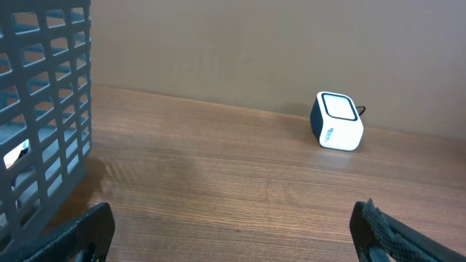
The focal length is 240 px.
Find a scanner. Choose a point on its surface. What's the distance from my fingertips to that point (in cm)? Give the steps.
Where the fingertips would meet: at (231, 215), depth ≈ 9.5 cm
Scanner: at (336, 121), depth ≈ 49.1 cm
Ahead = object depth − fingertip depth = 49.1 − 9.5 = 39.6 cm
Right of the fingertips ≈ 21.6 cm
Down from the fingertips ≈ -5.5 cm
Total distance = √(ahead² + right² + down²) = √(39.6² + 21.6² + (-5.5)²) = 45.4 cm
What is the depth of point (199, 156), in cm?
41.7
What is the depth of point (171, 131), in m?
0.474
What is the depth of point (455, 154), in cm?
58.7
